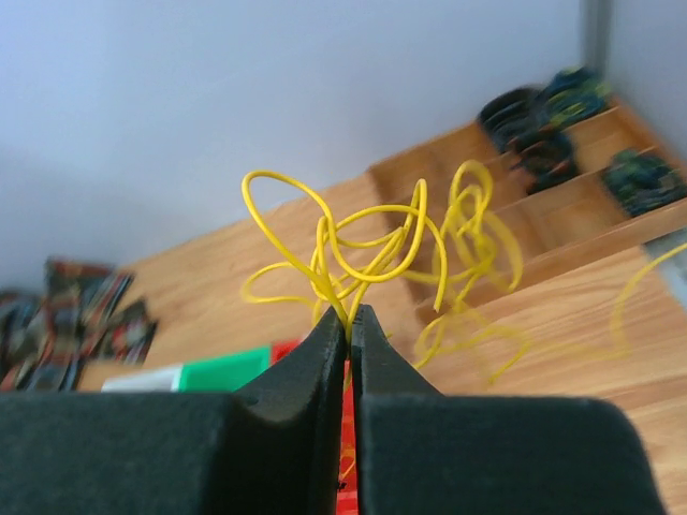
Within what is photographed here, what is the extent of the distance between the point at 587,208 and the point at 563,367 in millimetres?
195

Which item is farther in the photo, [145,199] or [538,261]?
[145,199]

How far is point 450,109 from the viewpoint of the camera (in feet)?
2.244

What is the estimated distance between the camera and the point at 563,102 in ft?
1.945

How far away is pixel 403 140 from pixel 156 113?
35.7 centimetres

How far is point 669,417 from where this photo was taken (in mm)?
414

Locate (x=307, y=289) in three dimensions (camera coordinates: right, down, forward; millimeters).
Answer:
(-50, 45, 670)

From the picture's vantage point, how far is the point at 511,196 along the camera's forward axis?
1.883ft

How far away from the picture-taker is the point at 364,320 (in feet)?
0.411

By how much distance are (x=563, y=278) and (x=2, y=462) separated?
0.572 m

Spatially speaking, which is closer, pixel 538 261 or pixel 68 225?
pixel 538 261

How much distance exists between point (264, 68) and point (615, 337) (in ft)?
1.741

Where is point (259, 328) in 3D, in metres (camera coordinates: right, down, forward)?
(-0.118, 0.101, 0.664)

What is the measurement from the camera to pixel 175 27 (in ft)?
1.825

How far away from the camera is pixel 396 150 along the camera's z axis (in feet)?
2.405

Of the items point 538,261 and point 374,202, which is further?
point 374,202

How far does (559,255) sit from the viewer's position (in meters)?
0.507
